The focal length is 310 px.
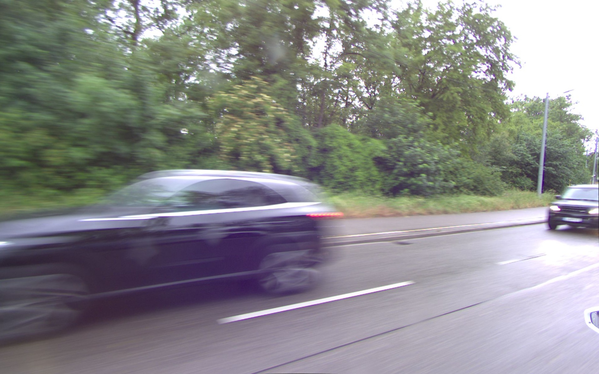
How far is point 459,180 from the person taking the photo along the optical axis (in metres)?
20.5

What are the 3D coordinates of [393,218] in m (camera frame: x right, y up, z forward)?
(3.70, -1.11, 12.35)

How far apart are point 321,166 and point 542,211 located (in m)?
13.9

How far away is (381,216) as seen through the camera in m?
12.8

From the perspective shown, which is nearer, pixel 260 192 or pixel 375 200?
pixel 260 192

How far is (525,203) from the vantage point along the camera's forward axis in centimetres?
2286

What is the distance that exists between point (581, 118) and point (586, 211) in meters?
57.9

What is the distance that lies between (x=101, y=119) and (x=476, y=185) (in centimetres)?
2140

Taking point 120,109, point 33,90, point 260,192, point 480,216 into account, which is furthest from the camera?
point 480,216

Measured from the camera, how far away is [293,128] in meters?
15.7

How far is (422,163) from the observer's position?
15.8m

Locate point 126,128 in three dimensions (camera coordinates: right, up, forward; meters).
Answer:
(-6.77, 2.24, 11.85)

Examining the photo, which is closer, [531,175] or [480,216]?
[480,216]

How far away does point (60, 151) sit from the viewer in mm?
9088

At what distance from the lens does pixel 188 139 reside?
13.3 meters

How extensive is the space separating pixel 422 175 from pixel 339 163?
4329 mm

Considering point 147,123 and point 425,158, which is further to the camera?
point 425,158

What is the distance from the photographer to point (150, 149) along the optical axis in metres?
10.2

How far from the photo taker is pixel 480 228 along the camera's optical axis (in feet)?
37.8

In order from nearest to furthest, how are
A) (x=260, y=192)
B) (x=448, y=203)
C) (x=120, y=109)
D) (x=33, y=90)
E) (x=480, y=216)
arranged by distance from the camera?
(x=260, y=192), (x=120, y=109), (x=33, y=90), (x=480, y=216), (x=448, y=203)

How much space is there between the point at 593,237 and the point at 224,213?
12719 millimetres

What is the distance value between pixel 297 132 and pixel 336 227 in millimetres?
11585

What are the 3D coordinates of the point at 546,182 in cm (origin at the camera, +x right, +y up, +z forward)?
(2552, 69, 3203)
